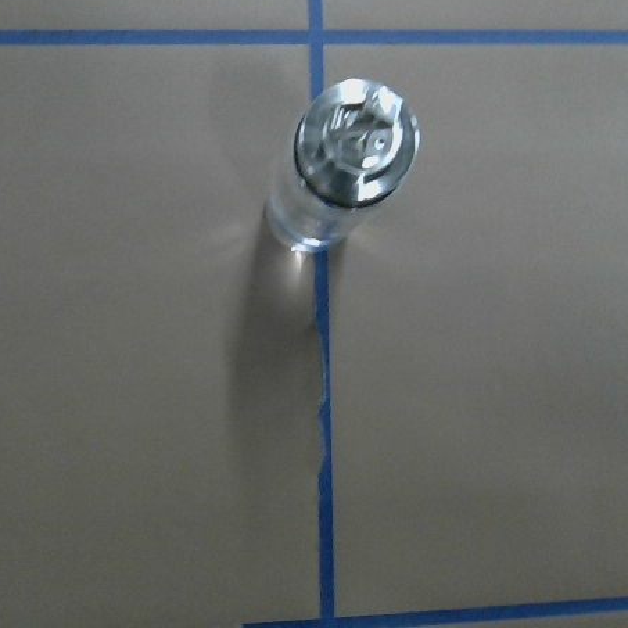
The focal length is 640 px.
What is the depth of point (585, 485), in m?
0.45
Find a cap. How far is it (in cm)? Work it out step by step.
Pixel: (355, 146)
Endpoints: (321, 198), (390, 89)
Size in the image = √((390 − 321)² + (198 − 89)²) = 129 px
True size ≈ 5.6 cm
Depth = focal length × true size ÷ size in the image = 640 × 5.6 ÷ 129 = 27.8 cm
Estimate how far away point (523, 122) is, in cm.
45.1
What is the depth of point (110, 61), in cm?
43.0
